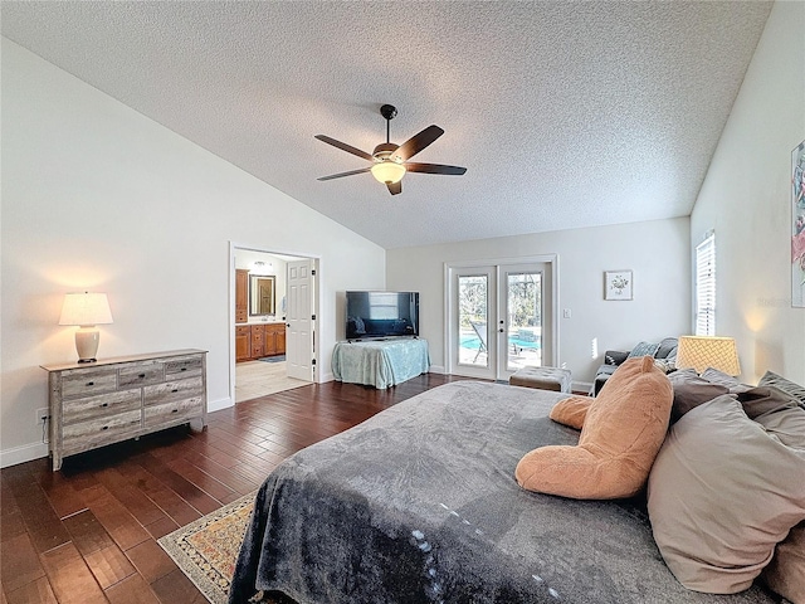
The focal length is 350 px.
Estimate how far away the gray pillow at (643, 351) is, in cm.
419.9
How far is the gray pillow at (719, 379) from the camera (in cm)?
170.8
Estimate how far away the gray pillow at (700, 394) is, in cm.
127.9
